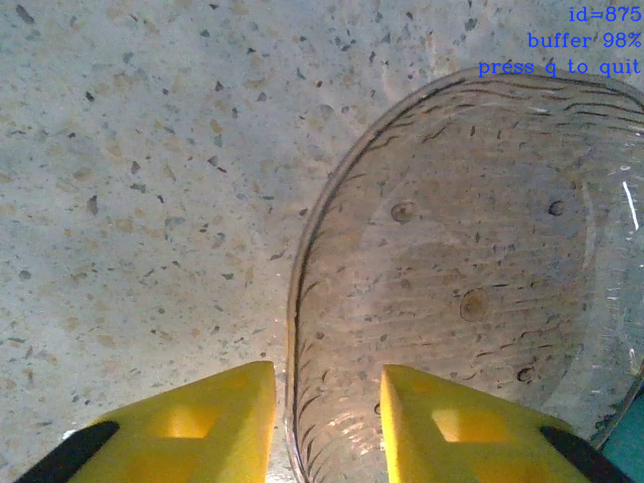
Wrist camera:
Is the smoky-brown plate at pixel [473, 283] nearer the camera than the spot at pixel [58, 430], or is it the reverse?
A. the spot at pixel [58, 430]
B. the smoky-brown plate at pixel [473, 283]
A
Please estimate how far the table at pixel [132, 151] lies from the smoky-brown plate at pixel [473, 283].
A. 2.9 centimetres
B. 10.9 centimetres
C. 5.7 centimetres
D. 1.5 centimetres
B
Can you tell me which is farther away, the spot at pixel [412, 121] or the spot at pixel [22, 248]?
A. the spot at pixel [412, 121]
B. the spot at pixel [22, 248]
A
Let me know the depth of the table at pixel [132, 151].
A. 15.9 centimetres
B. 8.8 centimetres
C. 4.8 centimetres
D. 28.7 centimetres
B
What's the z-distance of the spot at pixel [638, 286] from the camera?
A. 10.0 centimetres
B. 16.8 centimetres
B
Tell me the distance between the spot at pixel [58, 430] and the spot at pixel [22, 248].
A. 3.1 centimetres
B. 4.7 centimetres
B
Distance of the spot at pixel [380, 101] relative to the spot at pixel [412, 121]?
1.1 centimetres
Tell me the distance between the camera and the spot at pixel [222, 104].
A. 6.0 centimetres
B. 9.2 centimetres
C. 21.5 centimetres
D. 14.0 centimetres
B
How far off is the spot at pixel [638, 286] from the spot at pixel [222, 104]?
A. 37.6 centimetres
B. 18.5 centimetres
B
